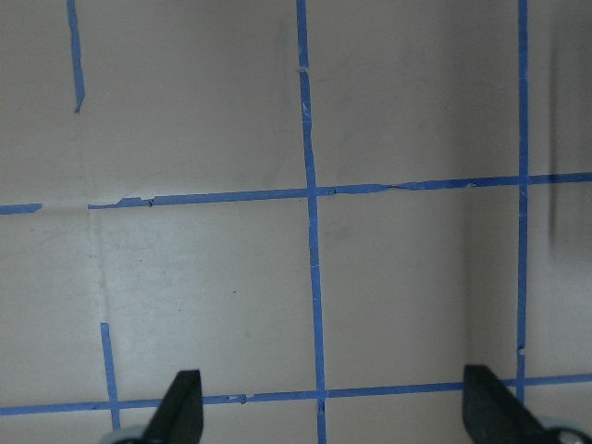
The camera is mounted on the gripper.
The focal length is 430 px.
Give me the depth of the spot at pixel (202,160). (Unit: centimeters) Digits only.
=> 47.5
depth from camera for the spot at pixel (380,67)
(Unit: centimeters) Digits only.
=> 46.4
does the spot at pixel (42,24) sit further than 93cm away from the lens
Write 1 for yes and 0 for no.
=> 0
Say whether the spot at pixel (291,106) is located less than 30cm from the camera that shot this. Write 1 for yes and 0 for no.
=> 0
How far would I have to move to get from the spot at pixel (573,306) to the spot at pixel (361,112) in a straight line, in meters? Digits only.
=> 0.335
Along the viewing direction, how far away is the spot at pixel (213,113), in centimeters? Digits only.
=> 46.8
